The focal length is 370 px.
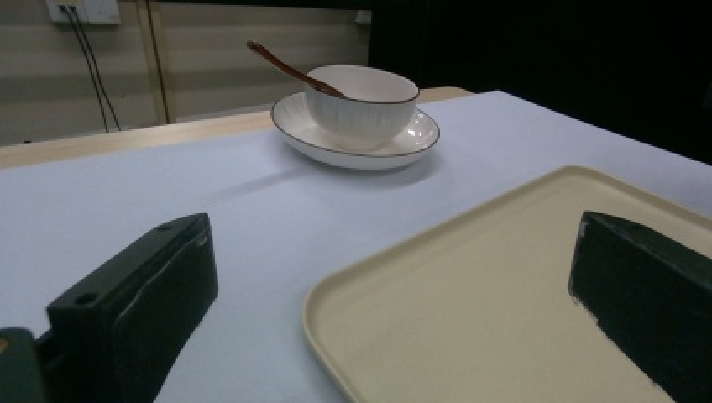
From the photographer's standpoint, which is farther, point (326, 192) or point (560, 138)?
point (560, 138)

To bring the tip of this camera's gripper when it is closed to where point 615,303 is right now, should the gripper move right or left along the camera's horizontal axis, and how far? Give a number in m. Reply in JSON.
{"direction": "right", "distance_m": 0.043}

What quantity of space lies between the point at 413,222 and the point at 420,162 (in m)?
0.12

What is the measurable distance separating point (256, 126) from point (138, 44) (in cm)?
107.8

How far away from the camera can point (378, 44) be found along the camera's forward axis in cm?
142.7

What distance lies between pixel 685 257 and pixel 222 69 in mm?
1636

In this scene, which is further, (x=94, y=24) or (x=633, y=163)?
(x=94, y=24)

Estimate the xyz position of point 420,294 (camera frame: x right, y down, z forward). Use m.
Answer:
(0.041, 0.059, 0.231)

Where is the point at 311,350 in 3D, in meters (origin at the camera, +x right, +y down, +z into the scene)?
(-0.024, 0.080, 0.195)

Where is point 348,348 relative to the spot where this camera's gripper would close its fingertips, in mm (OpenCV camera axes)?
(-14, 70, 80)

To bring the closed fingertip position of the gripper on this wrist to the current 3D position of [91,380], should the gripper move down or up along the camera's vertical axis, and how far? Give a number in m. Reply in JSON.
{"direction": "down", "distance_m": 0.019}

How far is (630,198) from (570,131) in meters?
0.19

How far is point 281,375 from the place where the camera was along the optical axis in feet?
0.59

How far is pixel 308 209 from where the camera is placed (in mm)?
301

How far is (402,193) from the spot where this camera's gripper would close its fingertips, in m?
0.23

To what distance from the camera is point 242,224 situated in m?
0.27

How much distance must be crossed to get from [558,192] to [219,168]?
1.100 feet

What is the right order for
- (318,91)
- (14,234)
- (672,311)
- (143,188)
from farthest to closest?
(318,91)
(143,188)
(14,234)
(672,311)

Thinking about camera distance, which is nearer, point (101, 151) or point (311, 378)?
point (311, 378)

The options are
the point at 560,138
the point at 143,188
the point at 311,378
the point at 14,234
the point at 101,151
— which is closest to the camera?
the point at 311,378

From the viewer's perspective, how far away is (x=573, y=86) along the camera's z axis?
3.797ft

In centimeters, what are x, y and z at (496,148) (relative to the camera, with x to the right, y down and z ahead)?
(17.4, -6.7, 45.3)

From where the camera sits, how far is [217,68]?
57.73 inches

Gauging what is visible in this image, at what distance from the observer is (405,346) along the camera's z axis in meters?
0.20

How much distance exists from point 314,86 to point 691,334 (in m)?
0.31

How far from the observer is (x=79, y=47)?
112.8 centimetres

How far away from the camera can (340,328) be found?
202mm
